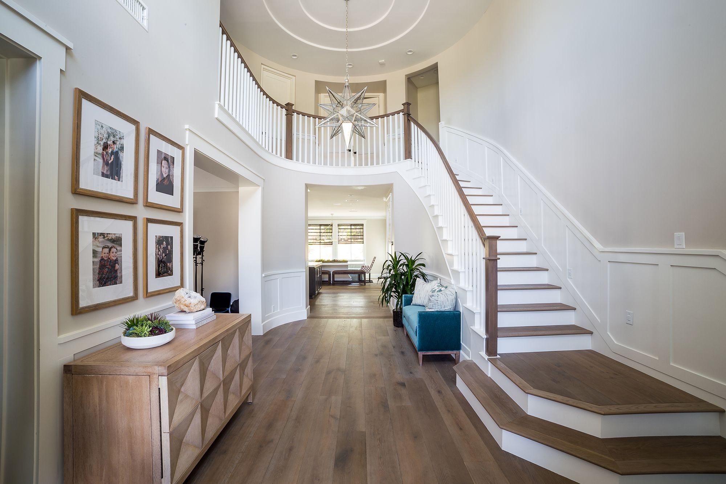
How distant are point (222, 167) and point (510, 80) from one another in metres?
4.17

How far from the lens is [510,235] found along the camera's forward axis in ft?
13.5

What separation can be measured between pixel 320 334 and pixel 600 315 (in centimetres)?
347

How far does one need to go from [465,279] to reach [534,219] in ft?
4.35

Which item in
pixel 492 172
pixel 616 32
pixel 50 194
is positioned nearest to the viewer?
pixel 50 194

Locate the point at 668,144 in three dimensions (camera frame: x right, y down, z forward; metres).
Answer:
(2.20, -0.70, 2.16)

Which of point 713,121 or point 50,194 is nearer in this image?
point 50,194

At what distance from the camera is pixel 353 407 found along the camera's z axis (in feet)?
8.27

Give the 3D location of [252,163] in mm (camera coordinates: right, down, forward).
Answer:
(-1552, -1098, 4199)

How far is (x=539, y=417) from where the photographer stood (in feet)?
6.58

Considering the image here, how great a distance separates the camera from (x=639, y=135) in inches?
93.5

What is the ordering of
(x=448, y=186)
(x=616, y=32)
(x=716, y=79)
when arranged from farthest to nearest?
(x=448, y=186) > (x=616, y=32) > (x=716, y=79)

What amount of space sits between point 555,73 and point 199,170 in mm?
4814

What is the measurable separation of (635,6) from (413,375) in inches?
147

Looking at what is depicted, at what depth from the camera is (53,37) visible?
4.63 feet

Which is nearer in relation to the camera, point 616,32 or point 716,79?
point 716,79

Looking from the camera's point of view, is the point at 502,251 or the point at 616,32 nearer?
the point at 616,32

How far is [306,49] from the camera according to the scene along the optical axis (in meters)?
6.12

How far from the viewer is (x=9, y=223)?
1330 mm

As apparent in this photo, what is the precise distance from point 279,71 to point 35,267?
21.6ft

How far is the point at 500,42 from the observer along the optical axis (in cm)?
468

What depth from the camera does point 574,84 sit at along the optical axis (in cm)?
310

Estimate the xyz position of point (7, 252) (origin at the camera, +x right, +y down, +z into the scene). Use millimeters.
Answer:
(-1566, 46, 1322)
